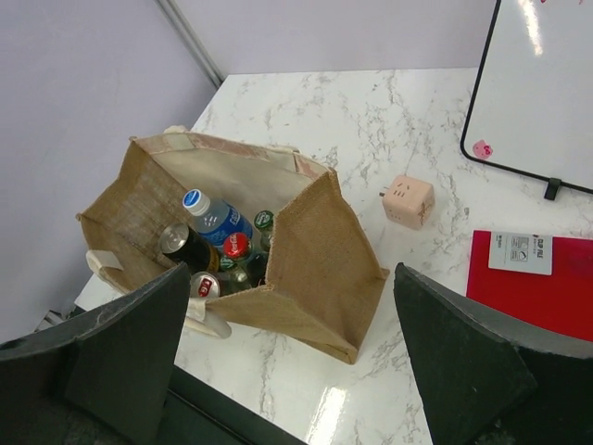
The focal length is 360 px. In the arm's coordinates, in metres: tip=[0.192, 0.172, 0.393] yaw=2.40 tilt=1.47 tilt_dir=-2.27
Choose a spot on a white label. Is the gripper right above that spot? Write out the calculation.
White label: pixel (515, 252)
Going straight down, the gripper lands at: (414, 401)
Offset right in the picture ≈ 0.163 m
Offset up in the picture ≈ 0.166 m
Picture right, in the arm's axes = (cos(yaw), sin(yaw)) = (cos(2.40), sin(2.40)) = (-0.737, 0.675)
Picture up, in the arm's axes = (-sin(yaw), cos(yaw)) = (-0.675, -0.737)
Move = offset right · picture right + offset up · picture up = 0.163 · (-0.737, 0.675) + 0.166 · (-0.675, -0.737) = (-0.232, -0.012) m
New position = tip + move = (0.192, 0.172) + (-0.232, -0.012) = (-0.040, 0.160) m
Distance to move = √((-0.232)² + (-0.012)²) = 0.232 m
Lined up (within 0.02 m)? 0.232 ≥ 0.02, so no
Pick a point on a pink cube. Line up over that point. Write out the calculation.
Pink cube: pixel (409, 201)
Going straight down, the gripper lands at: (414, 401)
Offset right in the picture ≈ 0.046 m
Offset up in the picture ≈ 0.251 m
Picture right, in the arm's axes = (cos(yaw), sin(yaw)) = (cos(2.40), sin(2.40)) = (-0.737, 0.675)
Picture up, in the arm's axes = (-sin(yaw), cos(yaw)) = (-0.675, -0.737)
Move = offset right · picture right + offset up · picture up = 0.046 · (-0.737, 0.675) + 0.251 · (-0.675, -0.737) = (-0.203, -0.154) m
New position = tip + move = (0.192, 0.172) + (-0.203, -0.154) = (-0.011, 0.018) m
Distance to move = √((-0.203)² + (-0.154)²) = 0.255 m
Lined up before moving (within 0.02 m)? 0.255 ≥ 0.02, so no
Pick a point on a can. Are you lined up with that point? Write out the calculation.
Can: pixel (182, 245)
Going straight down, the gripper lands at: (414, 401)
Offset right in the picture ≈ -0.269 m
Offset up in the picture ≈ 0.201 m
Picture right, in the arm's axes = (cos(yaw), sin(yaw)) = (cos(2.40), sin(2.40)) = (-0.737, 0.675)
Picture up, in the arm's axes = (-sin(yaw), cos(yaw)) = (-0.675, -0.737)
Move = offset right · picture right + offset up · picture up = -0.269 · (-0.737, 0.675) + 0.201 · (-0.675, -0.737) = (0.063, -0.330) m
New position = tip + move = (0.192, 0.172) + (0.063, -0.330) = (0.255, -0.158) m
Distance to move = √(0.063² + (-0.330)²) = 0.336 m
Lined up (within 0.02 m)? 0.336 ≥ 0.02, so no
